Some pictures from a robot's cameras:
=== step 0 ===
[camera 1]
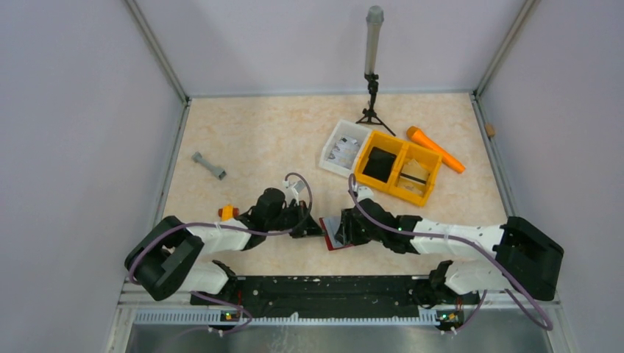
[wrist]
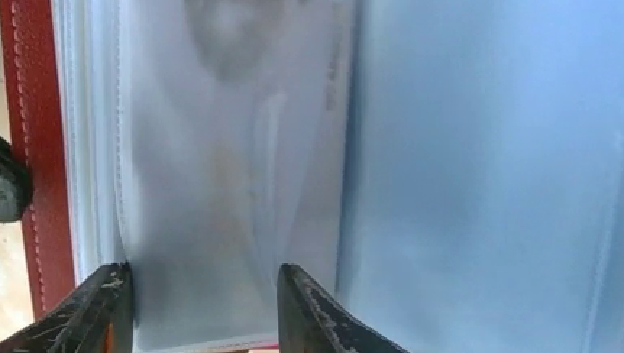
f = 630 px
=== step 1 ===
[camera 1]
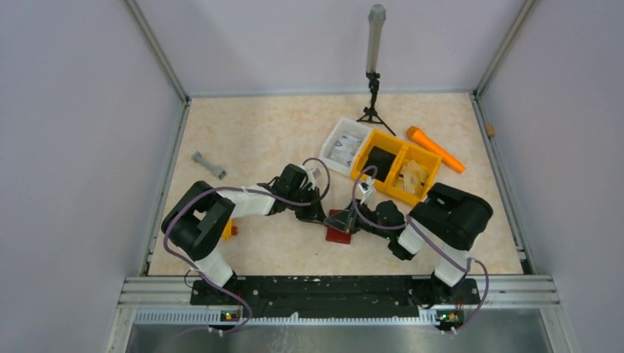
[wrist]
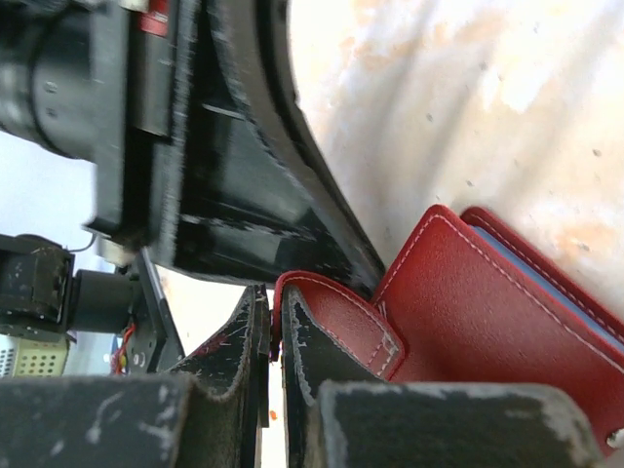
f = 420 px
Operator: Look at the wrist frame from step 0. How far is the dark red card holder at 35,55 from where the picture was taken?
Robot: 13.5 cm
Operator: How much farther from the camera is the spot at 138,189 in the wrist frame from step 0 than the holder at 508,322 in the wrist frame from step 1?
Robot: 2.5 cm
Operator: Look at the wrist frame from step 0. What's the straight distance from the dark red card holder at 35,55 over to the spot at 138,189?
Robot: 3.9 cm
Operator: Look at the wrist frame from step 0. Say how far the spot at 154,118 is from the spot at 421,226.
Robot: 7.0 cm
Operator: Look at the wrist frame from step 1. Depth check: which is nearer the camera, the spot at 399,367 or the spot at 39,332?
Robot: the spot at 399,367
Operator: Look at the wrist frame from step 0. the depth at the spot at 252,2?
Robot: 13.9 cm
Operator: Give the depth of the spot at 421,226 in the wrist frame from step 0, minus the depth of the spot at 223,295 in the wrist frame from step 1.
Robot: -13.2 cm
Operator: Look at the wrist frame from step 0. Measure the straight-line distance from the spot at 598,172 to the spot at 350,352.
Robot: 8.1 cm
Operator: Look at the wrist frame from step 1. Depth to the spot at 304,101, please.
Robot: 25.0 cm
